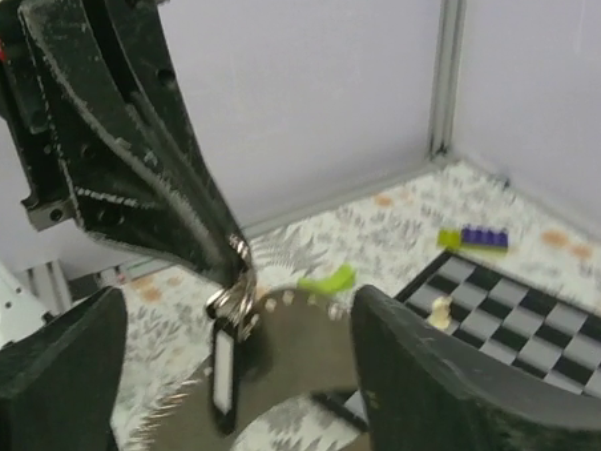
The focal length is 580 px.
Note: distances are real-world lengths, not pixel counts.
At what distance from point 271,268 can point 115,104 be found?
638mm

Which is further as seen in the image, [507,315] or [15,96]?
[507,315]

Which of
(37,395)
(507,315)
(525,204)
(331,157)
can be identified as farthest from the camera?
(331,157)

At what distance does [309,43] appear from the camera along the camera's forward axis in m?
0.888

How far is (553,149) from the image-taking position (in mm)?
910

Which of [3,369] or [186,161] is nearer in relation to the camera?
[3,369]

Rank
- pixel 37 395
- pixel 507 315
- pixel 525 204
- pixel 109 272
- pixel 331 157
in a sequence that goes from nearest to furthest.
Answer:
1. pixel 37 395
2. pixel 507 315
3. pixel 109 272
4. pixel 525 204
5. pixel 331 157

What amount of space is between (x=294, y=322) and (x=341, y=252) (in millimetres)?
639

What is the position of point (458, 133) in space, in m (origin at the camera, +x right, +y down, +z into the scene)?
(0.285, -0.168, 1.089)

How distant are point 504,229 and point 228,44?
490 mm

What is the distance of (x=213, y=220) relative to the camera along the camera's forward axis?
0.675 ft

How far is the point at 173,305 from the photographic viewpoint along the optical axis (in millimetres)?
779

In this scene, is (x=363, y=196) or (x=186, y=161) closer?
(x=186, y=161)

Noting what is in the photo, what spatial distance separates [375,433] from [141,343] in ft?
2.113

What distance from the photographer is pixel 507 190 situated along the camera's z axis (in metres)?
0.975

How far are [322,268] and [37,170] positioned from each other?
2.033 feet

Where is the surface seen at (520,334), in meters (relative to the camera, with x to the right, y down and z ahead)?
(0.253, 0.127, 0.696)

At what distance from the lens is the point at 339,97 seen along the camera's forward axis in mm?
969

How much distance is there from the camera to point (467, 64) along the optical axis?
3.311 feet

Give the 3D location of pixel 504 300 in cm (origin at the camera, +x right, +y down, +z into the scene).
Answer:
(25.0, 9.2, 74.2)

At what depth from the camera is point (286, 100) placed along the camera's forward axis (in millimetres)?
920

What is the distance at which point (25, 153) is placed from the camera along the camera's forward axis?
227mm

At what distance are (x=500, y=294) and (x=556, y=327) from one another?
0.244ft
